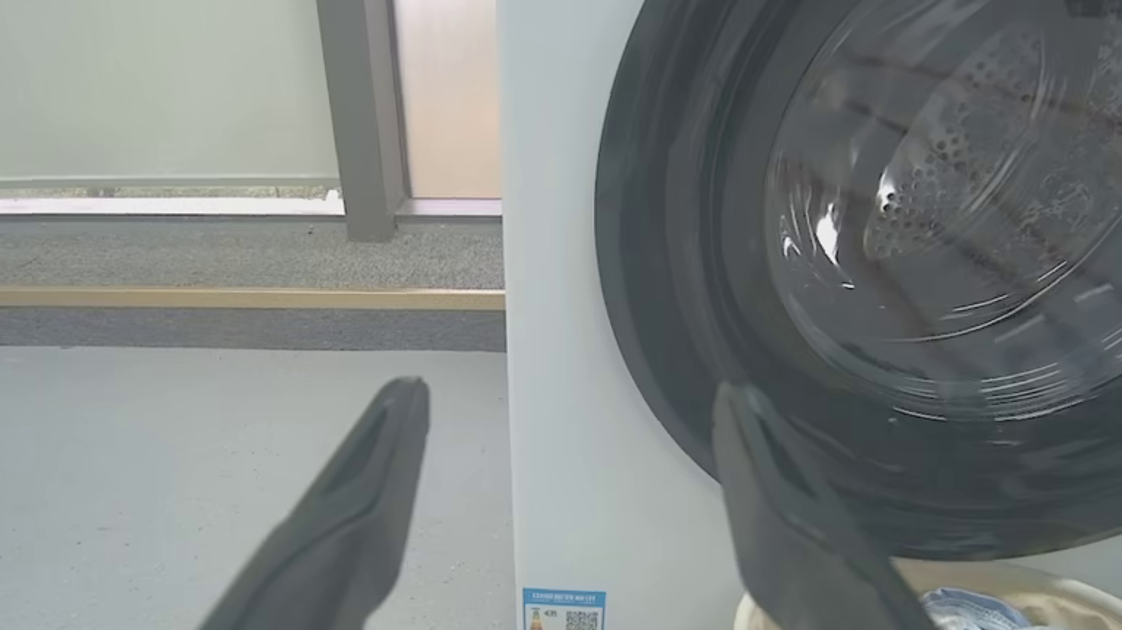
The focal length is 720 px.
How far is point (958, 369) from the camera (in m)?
0.495
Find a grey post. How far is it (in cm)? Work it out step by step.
Pixel: (347, 18)
Edge pixels: (320, 29), (394, 22)
Span in pixels = √((394 − 320)² + (29 − 22)²) = 74 px
Actual span ≈ 12.6 cm
Depth = focal length × actual span / span in pixels = 720 × 12.6 / 74 = 122.6 cm
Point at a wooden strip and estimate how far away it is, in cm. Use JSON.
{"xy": [68, 297], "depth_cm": 120.7}
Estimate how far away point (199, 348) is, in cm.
130.6
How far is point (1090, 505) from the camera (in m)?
0.464
